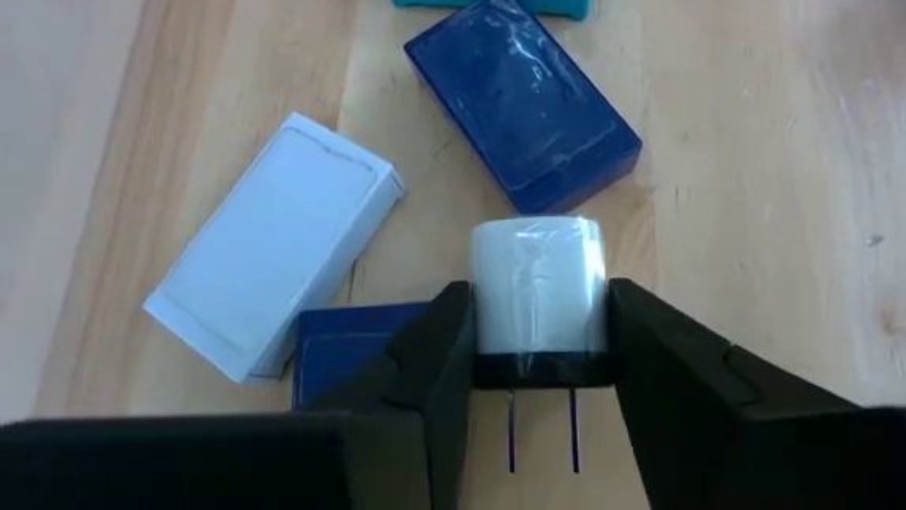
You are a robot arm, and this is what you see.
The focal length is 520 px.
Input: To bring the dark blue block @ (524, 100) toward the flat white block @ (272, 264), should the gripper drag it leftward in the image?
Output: Yes
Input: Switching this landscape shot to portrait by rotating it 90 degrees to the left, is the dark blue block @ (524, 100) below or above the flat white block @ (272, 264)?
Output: Above
